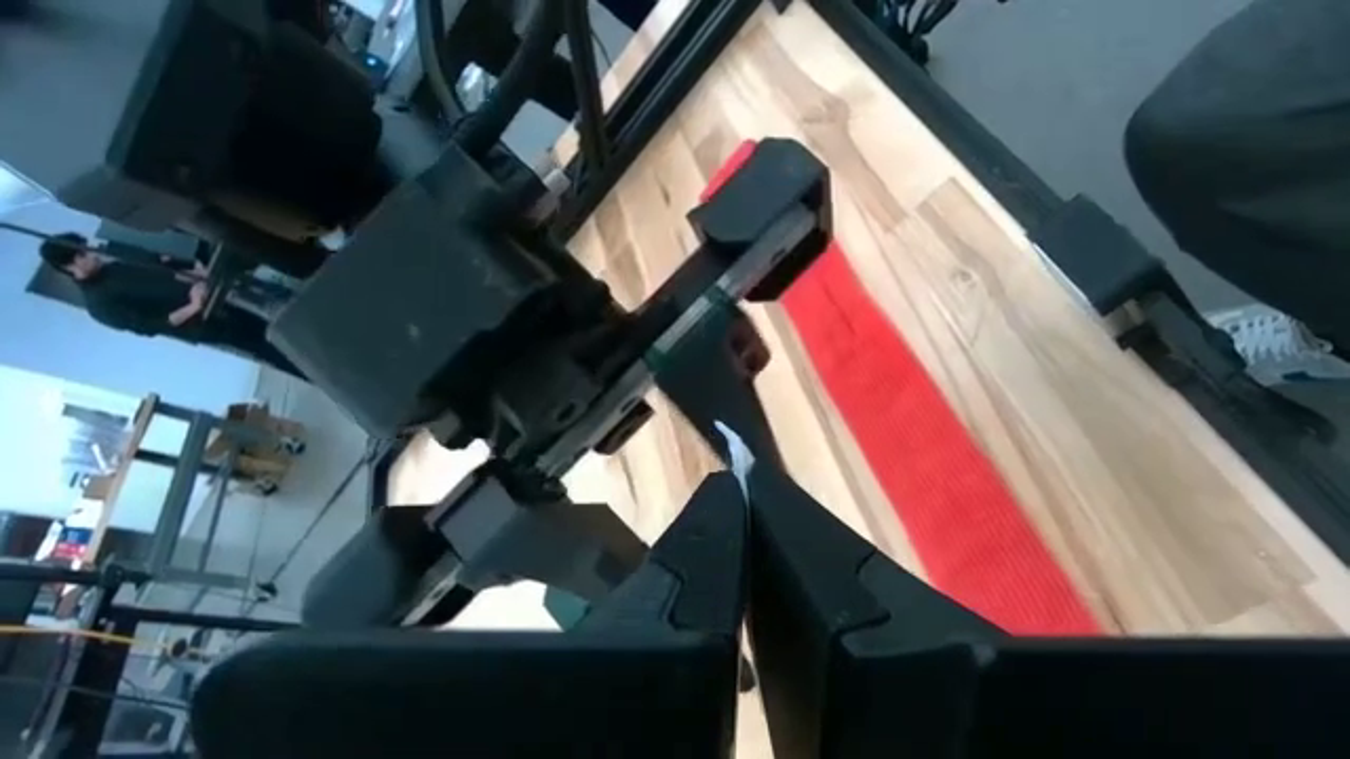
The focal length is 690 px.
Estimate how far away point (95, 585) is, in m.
2.387
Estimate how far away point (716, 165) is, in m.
0.547
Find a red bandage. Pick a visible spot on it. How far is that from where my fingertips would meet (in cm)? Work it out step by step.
Where the fingertips would meet: at (743, 505), depth ≈ 11.0 cm
Red bandage: at (927, 422), depth ≈ 33.3 cm
Ahead = object depth − fingertip depth = 33.3 − 11.0 = 22.3 cm
Right of the fingertips ≈ 11.0 cm
Down from the fingertips ≈ -0.1 cm
Distance = √(ahead² + right² + down²) = √(22.3² + 11.0² + (-0.1)²) = 24.9 cm
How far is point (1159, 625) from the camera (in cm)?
23.9
